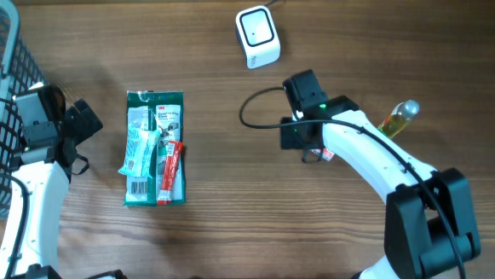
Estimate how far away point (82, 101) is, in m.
0.753
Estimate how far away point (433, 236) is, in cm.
46.0
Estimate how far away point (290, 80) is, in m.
0.712
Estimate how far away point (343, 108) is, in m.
0.614
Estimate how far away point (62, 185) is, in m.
0.554
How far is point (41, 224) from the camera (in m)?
0.469
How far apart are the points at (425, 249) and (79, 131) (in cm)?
60.4
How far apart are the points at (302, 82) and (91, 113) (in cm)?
40.4
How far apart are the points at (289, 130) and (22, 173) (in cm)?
50.1
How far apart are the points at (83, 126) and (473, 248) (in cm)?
64.8
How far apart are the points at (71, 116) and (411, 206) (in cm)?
58.9
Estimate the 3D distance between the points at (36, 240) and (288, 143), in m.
0.513
